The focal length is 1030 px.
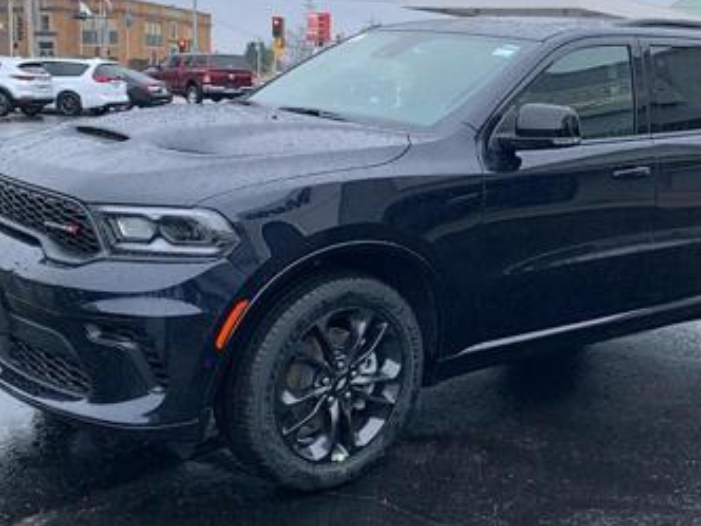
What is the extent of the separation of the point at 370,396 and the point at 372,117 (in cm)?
125

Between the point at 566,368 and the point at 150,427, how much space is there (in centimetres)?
276

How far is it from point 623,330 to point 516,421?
0.67 metres

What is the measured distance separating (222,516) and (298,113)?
5.92 feet

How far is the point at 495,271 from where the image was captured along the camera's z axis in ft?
13.7

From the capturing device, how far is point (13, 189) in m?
3.98

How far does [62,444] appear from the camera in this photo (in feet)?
14.6

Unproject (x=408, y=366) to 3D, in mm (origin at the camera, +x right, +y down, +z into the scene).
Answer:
(229, 401, 4024)

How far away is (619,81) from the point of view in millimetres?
4777

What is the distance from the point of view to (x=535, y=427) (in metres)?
4.69

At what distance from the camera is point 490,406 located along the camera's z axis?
4.99 m

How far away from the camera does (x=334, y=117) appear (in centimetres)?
456

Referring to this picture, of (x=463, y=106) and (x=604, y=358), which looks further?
(x=604, y=358)

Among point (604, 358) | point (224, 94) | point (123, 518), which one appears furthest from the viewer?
point (224, 94)

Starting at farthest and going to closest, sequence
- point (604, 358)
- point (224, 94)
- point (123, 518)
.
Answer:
1. point (224, 94)
2. point (604, 358)
3. point (123, 518)

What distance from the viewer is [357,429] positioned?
4.00m

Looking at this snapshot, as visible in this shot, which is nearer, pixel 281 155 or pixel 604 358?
pixel 281 155

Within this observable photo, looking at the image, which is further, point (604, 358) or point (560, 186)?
point (604, 358)

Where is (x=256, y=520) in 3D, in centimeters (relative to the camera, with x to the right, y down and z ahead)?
(-32, 91, 375)

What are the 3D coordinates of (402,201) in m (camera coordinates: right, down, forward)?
(0.20, -0.23, 3.87)

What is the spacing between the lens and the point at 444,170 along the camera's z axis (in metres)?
4.01

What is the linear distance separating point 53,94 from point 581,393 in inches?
1061

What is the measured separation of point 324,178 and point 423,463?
1320 millimetres
